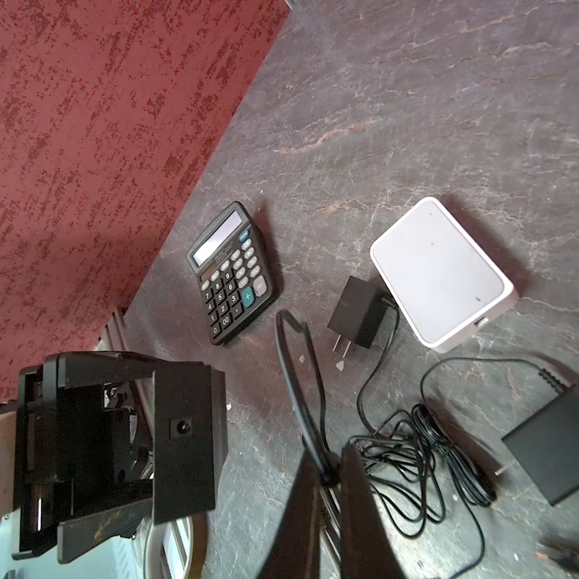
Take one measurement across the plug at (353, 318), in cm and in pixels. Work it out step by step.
Actual size: about 4.0 cm
Edge pixels: (334, 310), (377, 329)
Size in pixels = sqrt((377 - 334)^2 + (329 - 310)^2) = 47 px
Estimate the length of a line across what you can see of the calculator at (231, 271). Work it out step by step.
Actual size: about 15.1 cm
Edge pixels: (216, 217), (246, 325)
Size in pixels = sqrt((246 - 216)^2 + (325 - 217)^2) = 112 px
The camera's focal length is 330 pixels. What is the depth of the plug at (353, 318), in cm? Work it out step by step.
Distance from the camera = focal length * actual size / size in pixels = 330 * 4.0 / 47 = 28.1 cm
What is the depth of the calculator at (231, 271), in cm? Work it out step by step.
Distance from the camera = focal length * actual size / size in pixels = 330 * 15.1 / 112 = 44.5 cm
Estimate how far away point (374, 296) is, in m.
0.268
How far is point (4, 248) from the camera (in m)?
0.560
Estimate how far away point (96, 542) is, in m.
0.186
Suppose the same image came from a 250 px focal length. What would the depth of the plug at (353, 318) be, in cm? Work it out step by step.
Distance from the camera = focal length * actual size / size in pixels = 250 * 4.0 / 47 = 21.3 cm
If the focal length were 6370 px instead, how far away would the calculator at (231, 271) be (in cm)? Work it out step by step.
Distance from the camera = focal length * actual size / size in pixels = 6370 * 15.1 / 112 = 858.8 cm
